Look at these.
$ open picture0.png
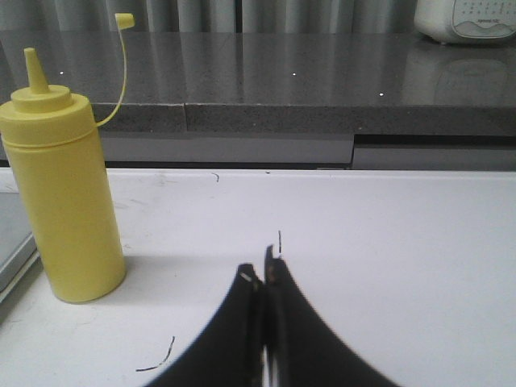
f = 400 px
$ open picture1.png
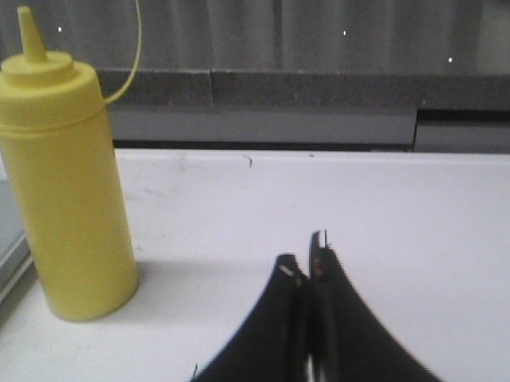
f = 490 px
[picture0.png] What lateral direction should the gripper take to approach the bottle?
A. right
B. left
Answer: B.
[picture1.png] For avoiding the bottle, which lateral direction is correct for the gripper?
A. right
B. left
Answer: A.
